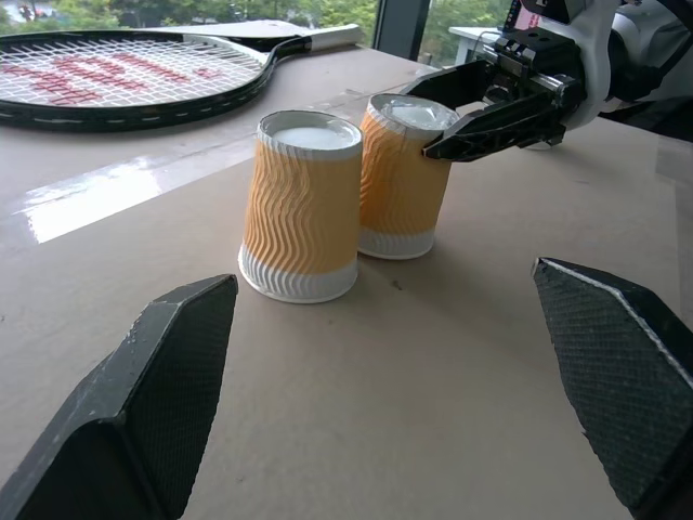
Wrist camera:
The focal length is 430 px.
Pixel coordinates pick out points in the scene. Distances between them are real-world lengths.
How much distance lies between the point at (25, 133) and the point at (211, 113), point to point? Tell me briefly. About 14.6 cm apart.
Please tell me the depth of the point at (175, 348) as seen from the camera. Tell me briefly. About 7.1 cm.
Depth estimate for the point at (345, 295), please. Tell me briefly. Maybe 23.6 cm.
How far away does the point at (280, 41) sit from the point where this was shot? Tell me briefly. 60.6 cm from the camera.
distance from camera to the point at (167, 264)? Tell me briefly. Somewhere near 23.1 cm.
Checking: how far is the point at (345, 295) from the point at (175, 348)? Tell me briefly. 16.7 cm
Given the point at (25, 133) and the point at (211, 113), return the one closer to the camera. Tell me briefly. The point at (25, 133).
